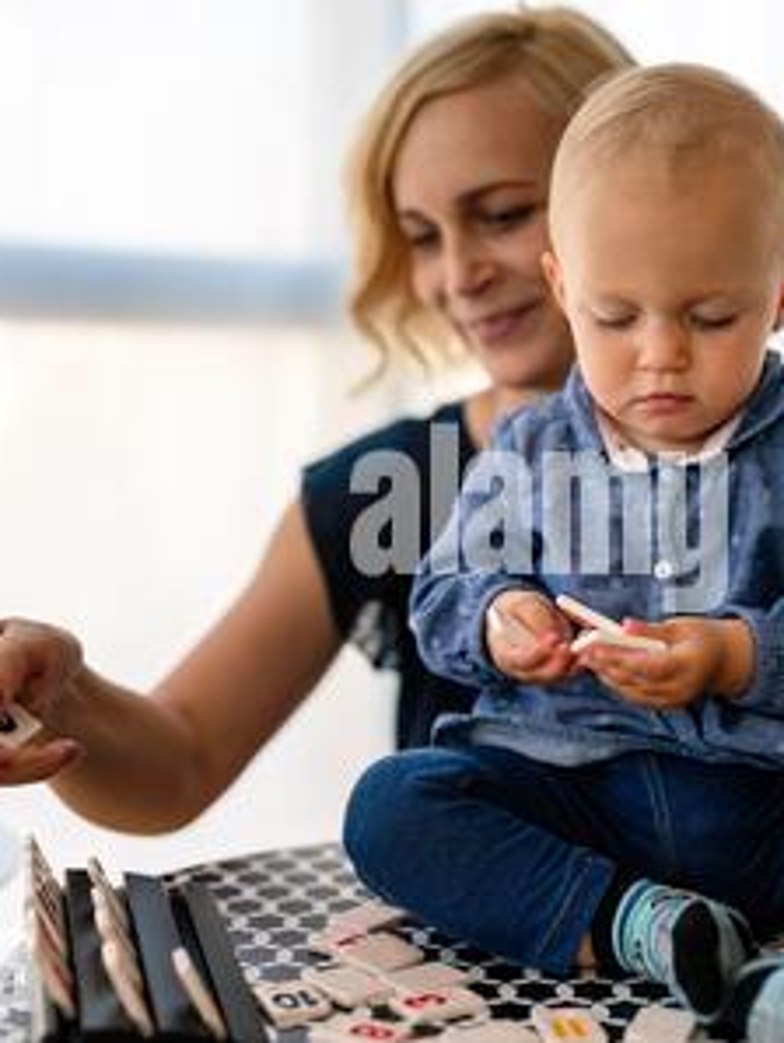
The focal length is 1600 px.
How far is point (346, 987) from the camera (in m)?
0.675
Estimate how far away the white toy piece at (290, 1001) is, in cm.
65.4
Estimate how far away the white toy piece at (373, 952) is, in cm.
71.4
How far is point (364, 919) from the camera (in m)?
0.765
